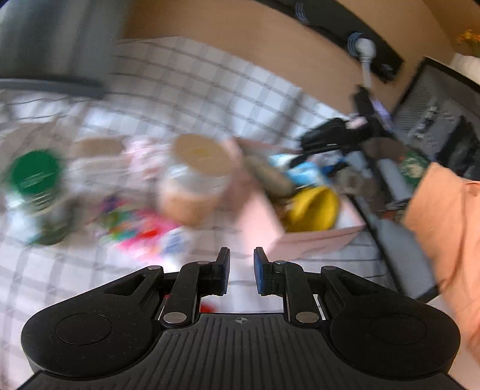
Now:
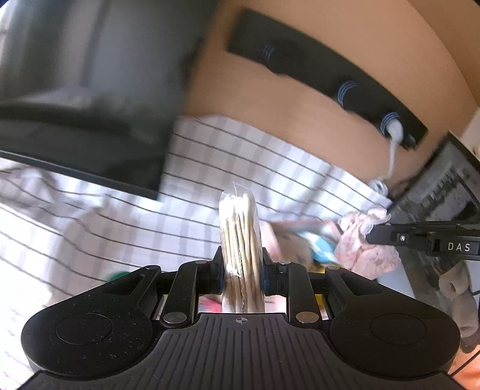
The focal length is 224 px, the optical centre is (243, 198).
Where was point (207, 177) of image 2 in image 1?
[162, 95]
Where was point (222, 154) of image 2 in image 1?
[180, 76]
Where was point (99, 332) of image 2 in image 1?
on the gripper
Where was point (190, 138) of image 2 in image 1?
[148, 62]
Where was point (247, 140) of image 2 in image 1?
[206, 60]
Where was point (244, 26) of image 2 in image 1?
out of view
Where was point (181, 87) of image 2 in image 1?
out of view
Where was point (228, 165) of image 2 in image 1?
[185, 85]
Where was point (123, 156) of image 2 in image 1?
[75, 57]
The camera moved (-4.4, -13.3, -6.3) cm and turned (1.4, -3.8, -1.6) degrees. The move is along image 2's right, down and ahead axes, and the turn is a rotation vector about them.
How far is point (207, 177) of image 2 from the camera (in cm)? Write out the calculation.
Match in image 1: (162, 95)
Lens distortion: too large to triangulate
Depth ~ 41.2 cm
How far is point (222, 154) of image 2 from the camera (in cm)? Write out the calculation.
Match in image 1: (180, 76)
Lens distortion: too large to triangulate
Depth ~ 42.4 cm
